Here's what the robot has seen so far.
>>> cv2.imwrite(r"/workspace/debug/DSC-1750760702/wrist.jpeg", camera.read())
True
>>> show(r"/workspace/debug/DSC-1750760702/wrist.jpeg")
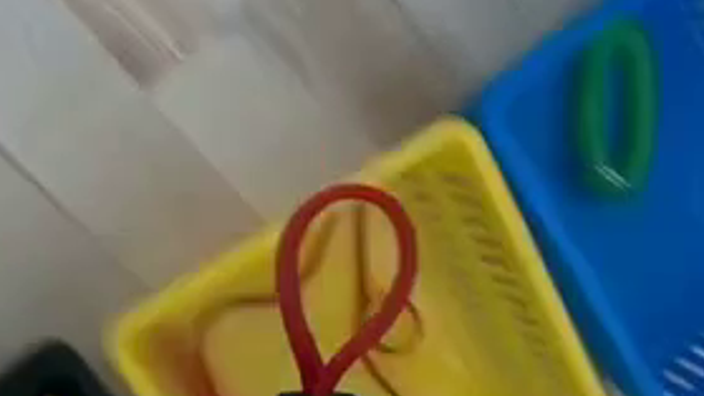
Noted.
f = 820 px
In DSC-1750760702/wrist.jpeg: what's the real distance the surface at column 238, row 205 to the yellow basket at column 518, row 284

91 mm.

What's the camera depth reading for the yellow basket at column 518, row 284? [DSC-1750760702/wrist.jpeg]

247 mm.

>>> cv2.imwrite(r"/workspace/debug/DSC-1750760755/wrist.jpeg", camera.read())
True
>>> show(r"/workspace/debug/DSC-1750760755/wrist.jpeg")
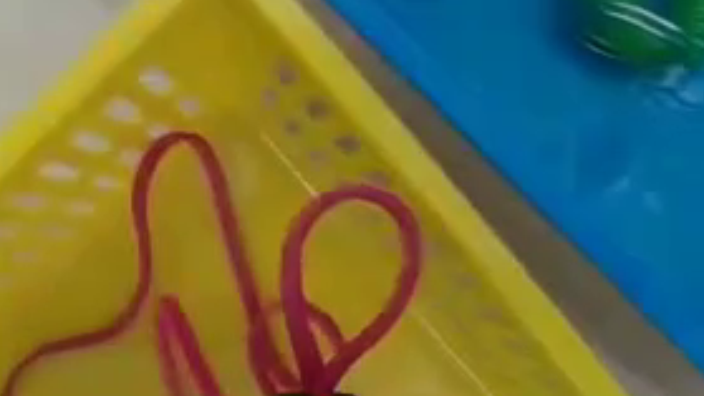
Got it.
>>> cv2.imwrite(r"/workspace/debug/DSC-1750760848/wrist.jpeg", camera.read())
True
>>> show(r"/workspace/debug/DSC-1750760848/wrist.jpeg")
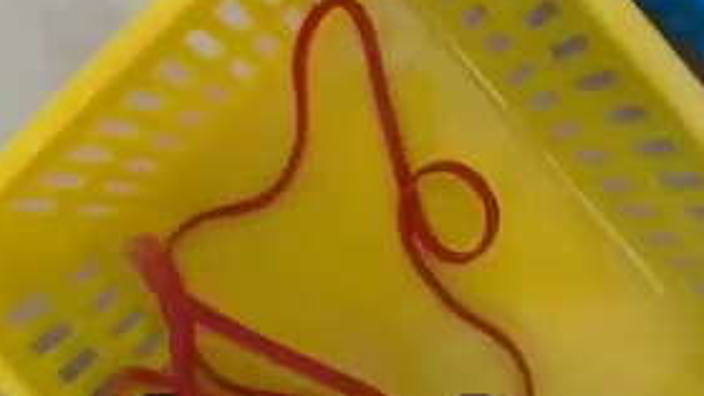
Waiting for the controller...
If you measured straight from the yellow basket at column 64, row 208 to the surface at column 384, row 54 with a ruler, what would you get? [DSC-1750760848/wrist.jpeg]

74 mm.

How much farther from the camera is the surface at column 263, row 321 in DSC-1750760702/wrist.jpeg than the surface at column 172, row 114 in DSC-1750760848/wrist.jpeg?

116 mm.

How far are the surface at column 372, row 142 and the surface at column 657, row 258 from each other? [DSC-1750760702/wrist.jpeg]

119 mm.

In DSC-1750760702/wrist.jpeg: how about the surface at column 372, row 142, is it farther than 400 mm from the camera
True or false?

False.

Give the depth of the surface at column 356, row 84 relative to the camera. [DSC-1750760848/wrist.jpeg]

179 mm.

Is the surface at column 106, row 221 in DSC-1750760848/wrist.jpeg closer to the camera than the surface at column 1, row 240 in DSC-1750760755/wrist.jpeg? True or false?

False.

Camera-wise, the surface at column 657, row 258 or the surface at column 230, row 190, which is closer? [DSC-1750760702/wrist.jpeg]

The surface at column 230, row 190.

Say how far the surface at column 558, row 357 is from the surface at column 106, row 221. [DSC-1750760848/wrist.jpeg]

103 mm.

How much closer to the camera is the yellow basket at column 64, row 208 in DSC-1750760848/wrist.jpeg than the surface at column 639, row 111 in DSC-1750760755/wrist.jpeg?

24 mm.

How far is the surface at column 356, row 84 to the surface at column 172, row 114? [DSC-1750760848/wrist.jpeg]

43 mm.

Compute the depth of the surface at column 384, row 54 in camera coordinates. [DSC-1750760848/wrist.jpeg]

179 mm.

